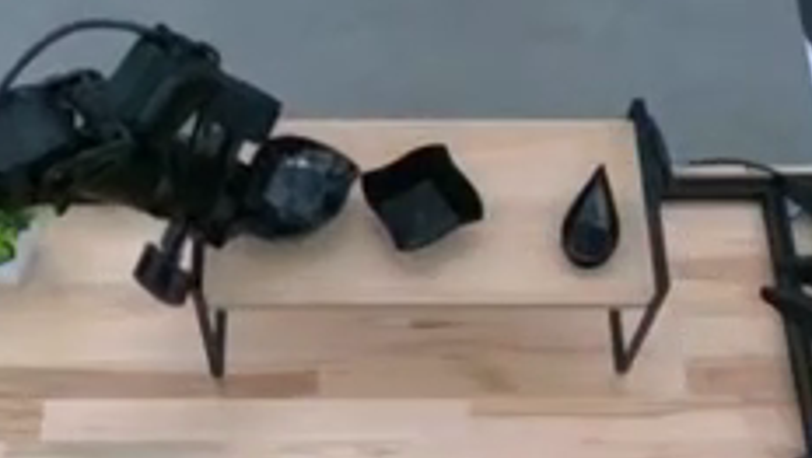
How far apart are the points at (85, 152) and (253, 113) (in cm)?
16.2
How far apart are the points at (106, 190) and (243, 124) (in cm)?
12.4
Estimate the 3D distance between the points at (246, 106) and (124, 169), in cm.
11.8
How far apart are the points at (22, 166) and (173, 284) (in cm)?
19.4
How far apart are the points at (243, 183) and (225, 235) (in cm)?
4.5
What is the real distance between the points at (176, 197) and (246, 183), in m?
0.071
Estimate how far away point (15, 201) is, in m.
0.749
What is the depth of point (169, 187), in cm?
83.8
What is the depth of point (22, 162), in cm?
72.5
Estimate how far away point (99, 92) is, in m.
0.780
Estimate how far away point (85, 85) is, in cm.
78.0
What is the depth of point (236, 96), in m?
0.872
